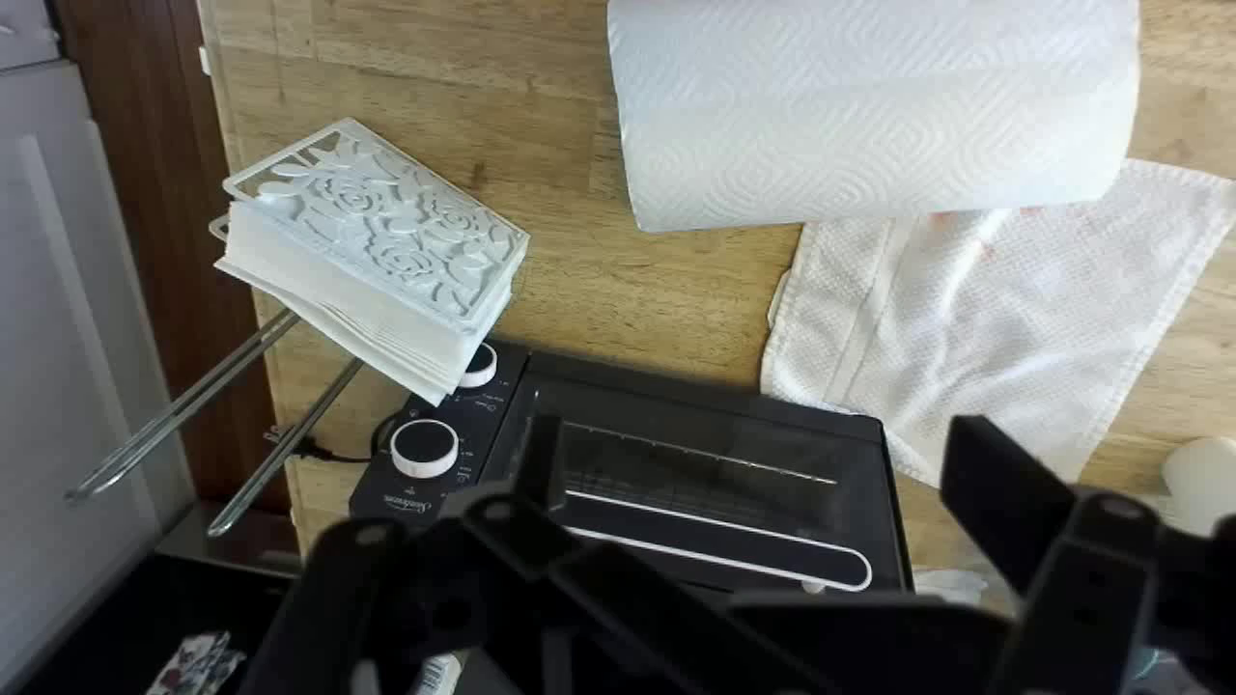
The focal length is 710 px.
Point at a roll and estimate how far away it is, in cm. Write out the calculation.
Location: (813, 109)
Opposite edges: (620, 116), (1133, 116)
Span in pixels = 1133 - 620 = 513 px
True span ~ 28.5 cm
Distance from the camera = focal length * true span / span in pixels = 710 * 28.5 / 513 = 39.4 cm
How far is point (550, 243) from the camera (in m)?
0.550
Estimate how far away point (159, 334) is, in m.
1.693
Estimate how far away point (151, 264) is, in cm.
159.8
